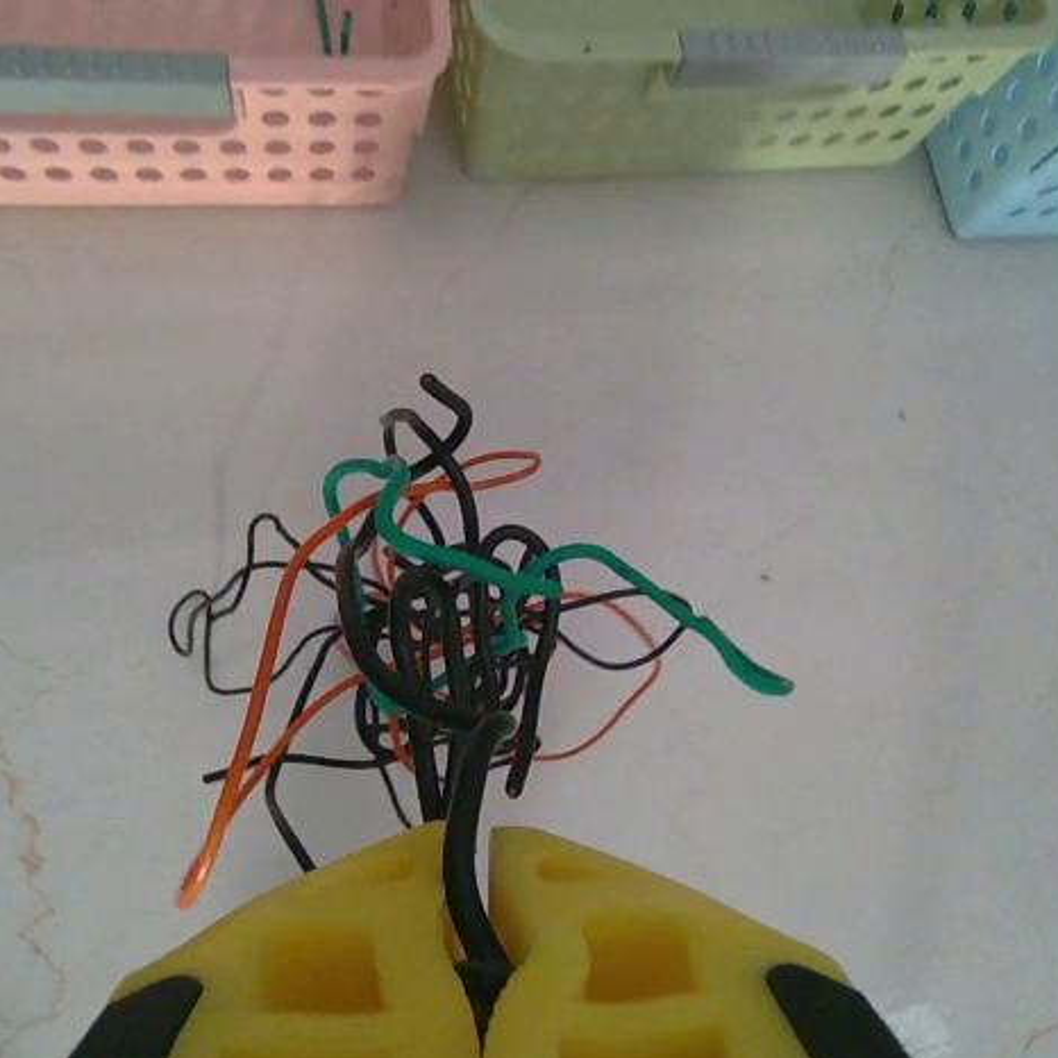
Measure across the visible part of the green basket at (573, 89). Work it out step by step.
Real size ≈ 19.8 cm
Edges: (455, 89), (986, 89)
Apparent size = 986 − 455 = 531 px
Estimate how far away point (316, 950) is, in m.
0.071
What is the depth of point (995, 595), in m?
0.342
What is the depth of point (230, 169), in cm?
30.3
